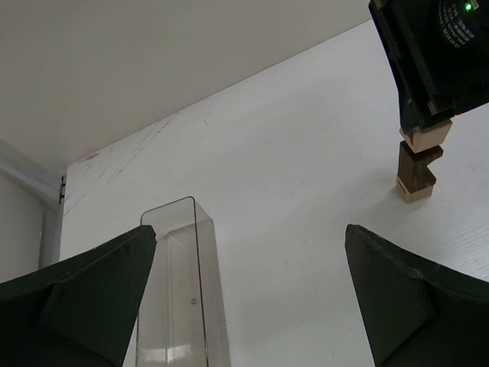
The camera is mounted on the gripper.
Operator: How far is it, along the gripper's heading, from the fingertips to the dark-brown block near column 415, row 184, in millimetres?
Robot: 142 mm.
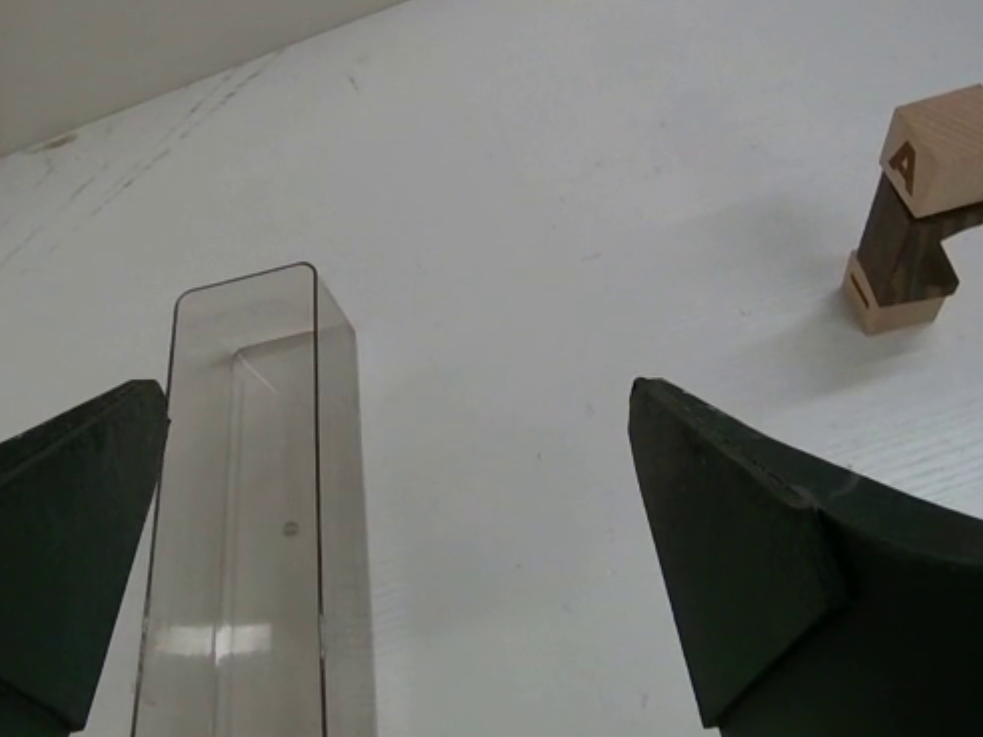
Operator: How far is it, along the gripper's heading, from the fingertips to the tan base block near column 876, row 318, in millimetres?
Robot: 128 mm.
